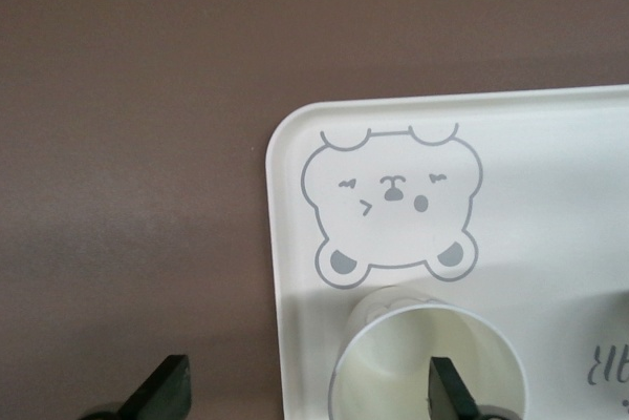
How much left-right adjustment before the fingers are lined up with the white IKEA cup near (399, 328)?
About 1.9 in right, I think.

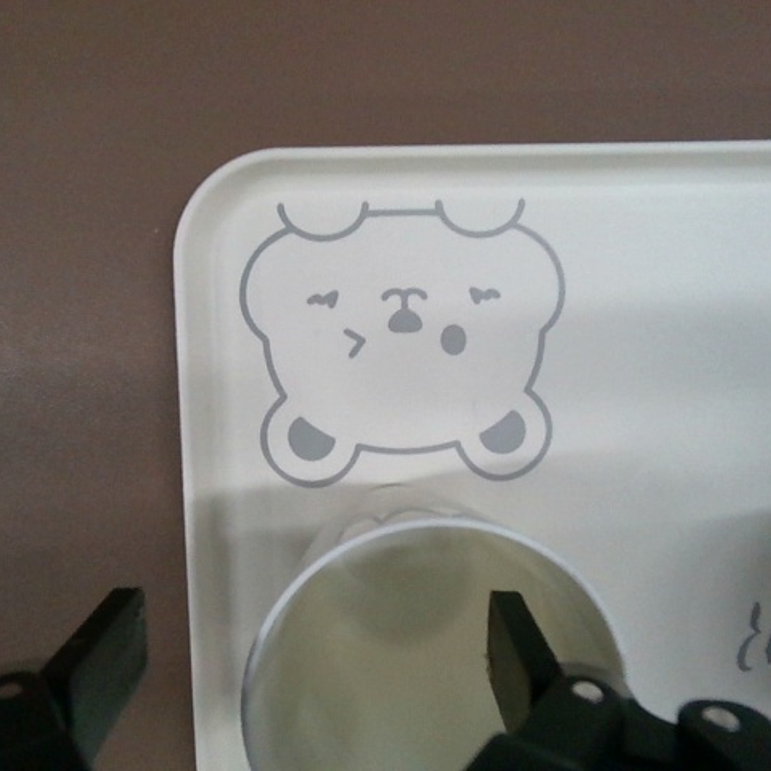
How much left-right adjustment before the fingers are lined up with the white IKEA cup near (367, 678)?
About 0.5 in right, I think.

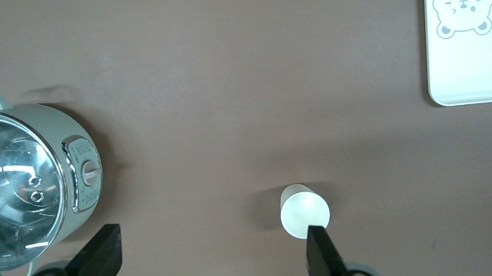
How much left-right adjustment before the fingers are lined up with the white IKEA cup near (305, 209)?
About 4.8 in right, I think.

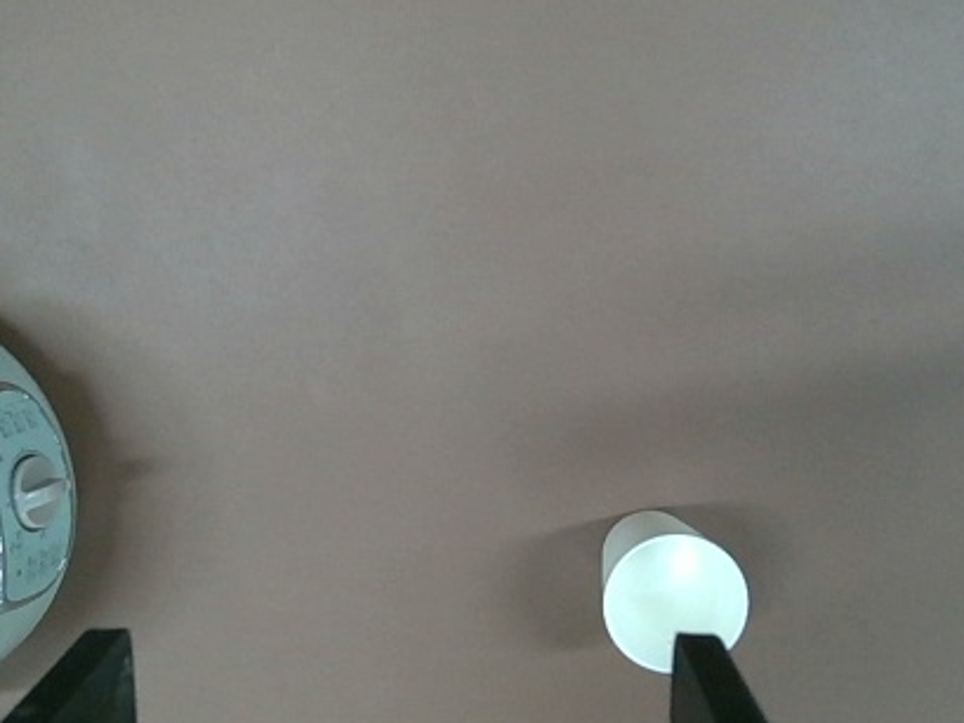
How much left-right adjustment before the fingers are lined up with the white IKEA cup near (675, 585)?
About 4.9 in right, I think.

